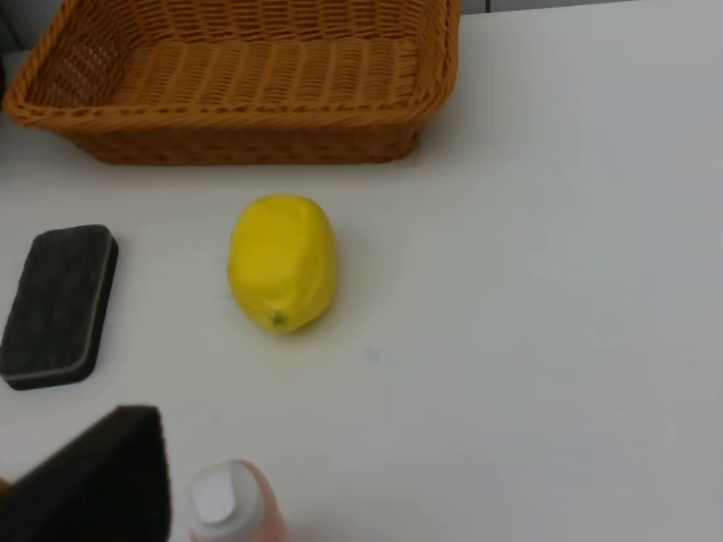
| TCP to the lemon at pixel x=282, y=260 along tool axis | 29 cm |
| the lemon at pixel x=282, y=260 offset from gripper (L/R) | Left 8 cm |
